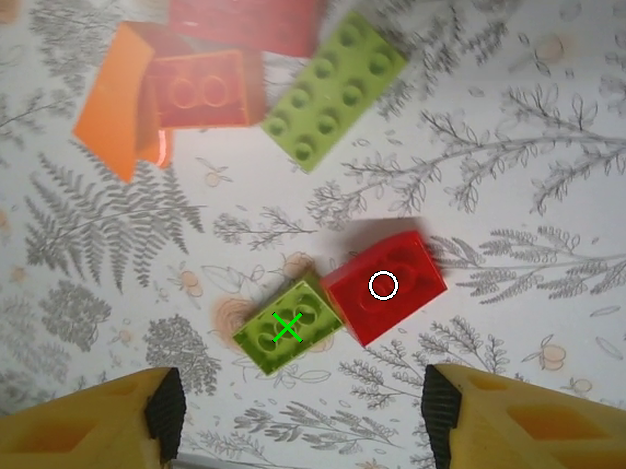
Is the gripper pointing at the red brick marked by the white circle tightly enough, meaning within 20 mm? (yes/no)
No.
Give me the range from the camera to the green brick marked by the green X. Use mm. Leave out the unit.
234
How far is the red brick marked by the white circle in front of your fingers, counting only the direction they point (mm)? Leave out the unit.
91
